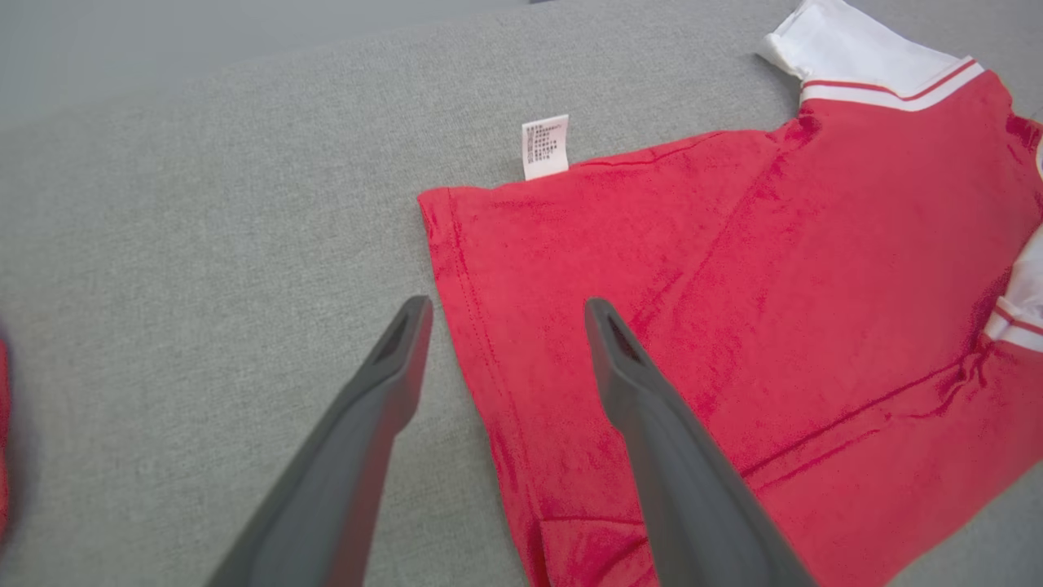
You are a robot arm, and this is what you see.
Jaw opening for the white care label near (545, 147)? -> 2.6 centimetres
For this image, determine the depth of the red T-shirt near (734, 284). -> 20.9 centimetres
At what distance from the camera does the grey desk near (204, 205) appear? -> 22.3 centimetres
